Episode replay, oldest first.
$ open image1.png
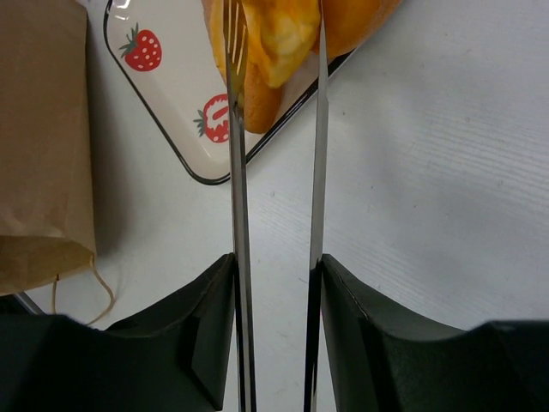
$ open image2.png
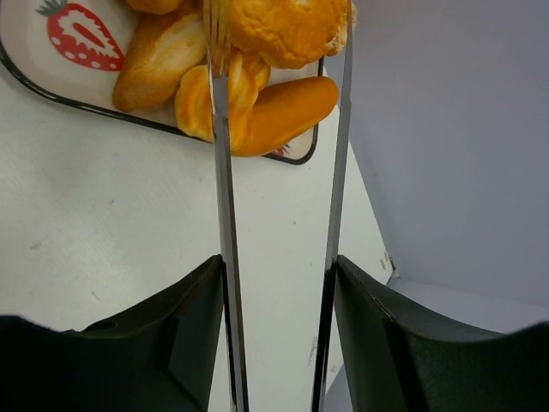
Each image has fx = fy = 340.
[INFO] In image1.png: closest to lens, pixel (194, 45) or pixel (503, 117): pixel (503, 117)
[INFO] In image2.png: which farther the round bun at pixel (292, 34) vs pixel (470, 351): round bun at pixel (292, 34)
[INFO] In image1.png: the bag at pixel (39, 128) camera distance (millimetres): 335
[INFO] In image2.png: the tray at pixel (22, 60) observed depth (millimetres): 239
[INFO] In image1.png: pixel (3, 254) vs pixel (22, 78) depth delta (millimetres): 82
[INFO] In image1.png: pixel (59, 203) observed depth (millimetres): 334
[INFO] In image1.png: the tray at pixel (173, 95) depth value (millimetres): 355
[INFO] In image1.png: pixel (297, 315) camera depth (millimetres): 304
